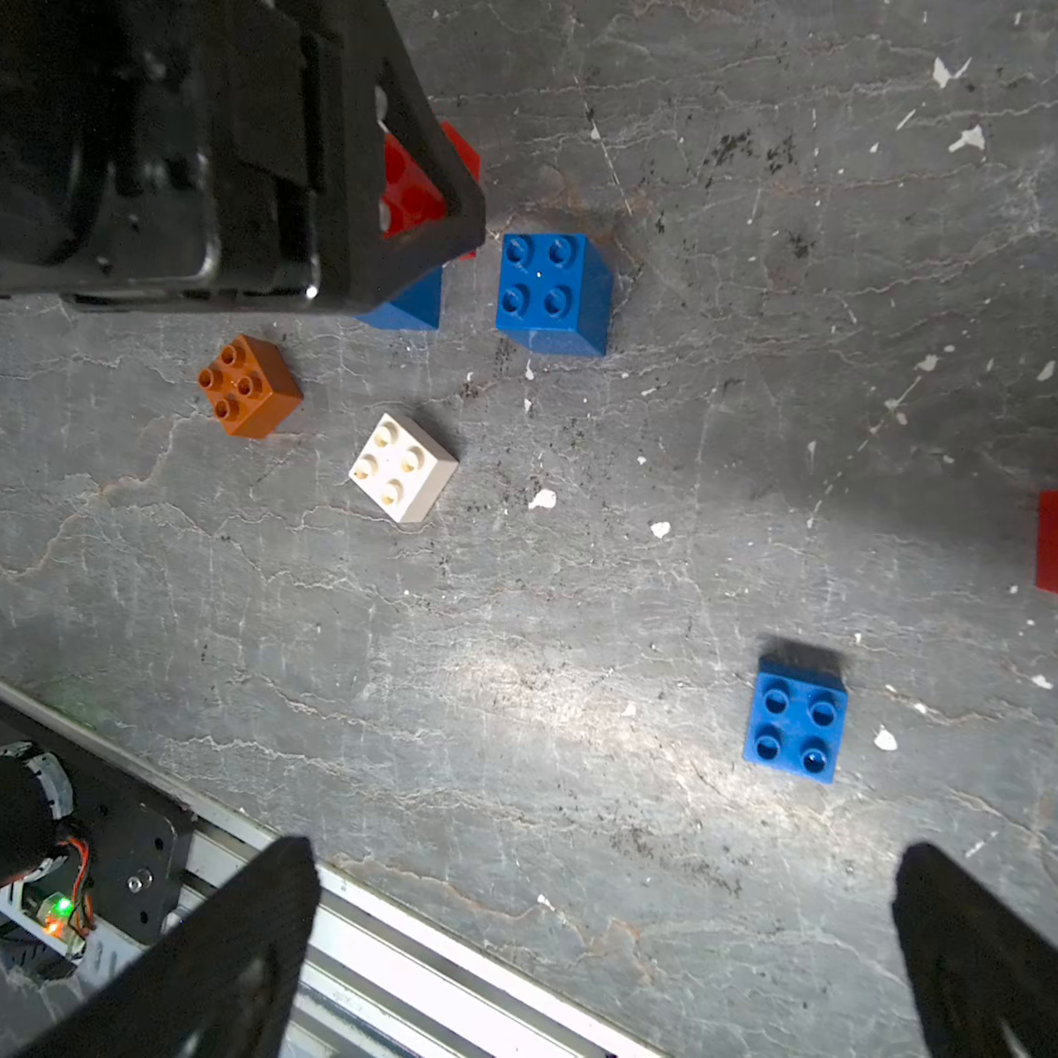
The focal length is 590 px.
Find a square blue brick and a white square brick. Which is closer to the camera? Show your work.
Square blue brick: pixel (799, 707), depth ≈ 21.0 cm
White square brick: pixel (406, 468), depth ≈ 24.7 cm
Depths: 21.0 < 24.7
Closer to the camera: square blue brick
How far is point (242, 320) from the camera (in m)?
0.290
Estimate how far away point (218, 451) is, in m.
0.296
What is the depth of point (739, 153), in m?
0.229
